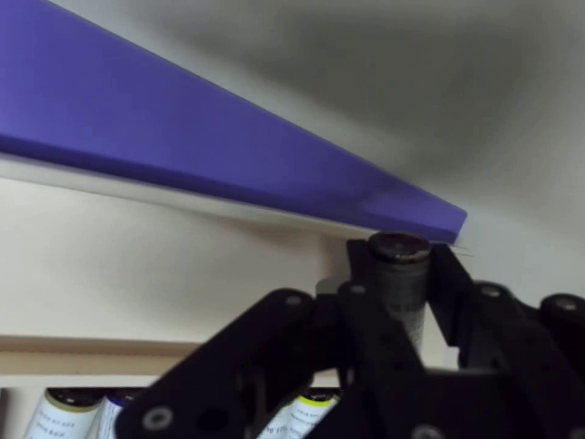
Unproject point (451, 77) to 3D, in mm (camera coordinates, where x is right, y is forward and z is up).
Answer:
(92, 255, 82)

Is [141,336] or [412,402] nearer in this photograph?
[412,402]

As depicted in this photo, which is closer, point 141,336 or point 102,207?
point 102,207

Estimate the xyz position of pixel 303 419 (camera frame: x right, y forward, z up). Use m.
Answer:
(0.006, 0.247, -0.110)

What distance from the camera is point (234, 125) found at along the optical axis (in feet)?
0.701

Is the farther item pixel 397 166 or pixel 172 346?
pixel 397 166

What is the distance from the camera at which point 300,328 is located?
0.113 m

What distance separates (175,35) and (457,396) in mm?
180

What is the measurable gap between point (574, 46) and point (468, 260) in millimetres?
157

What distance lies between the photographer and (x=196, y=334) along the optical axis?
0.767 feet

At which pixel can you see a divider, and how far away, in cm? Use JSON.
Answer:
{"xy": [49, 364], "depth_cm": 20.4}

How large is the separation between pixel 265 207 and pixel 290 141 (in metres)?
0.036

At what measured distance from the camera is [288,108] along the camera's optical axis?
0.224 metres

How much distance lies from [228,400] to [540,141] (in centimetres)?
28.8

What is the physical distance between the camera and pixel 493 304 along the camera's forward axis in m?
0.117

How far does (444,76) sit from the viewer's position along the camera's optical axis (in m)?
0.253

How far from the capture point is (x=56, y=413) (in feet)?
0.651

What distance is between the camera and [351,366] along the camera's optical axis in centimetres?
10.9
